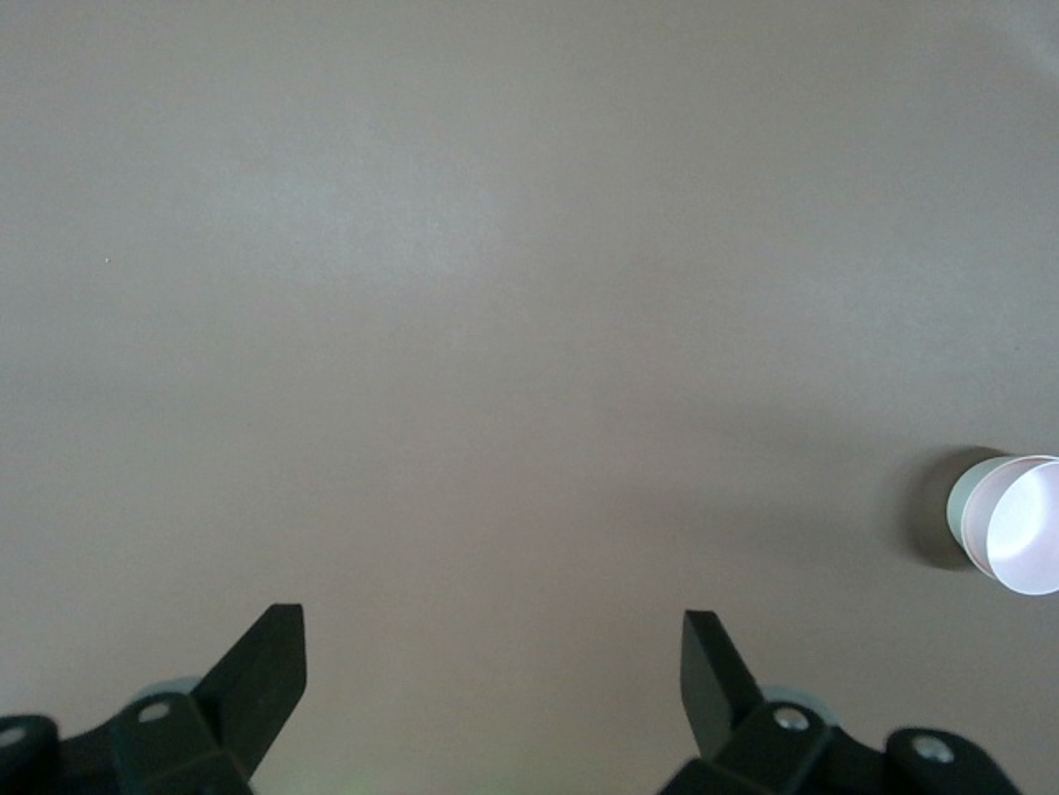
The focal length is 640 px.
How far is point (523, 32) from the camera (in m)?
0.563
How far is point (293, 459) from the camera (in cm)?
63.5
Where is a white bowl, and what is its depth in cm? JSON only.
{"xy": [980, 515], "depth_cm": 54.1}
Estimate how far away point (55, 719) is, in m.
0.694
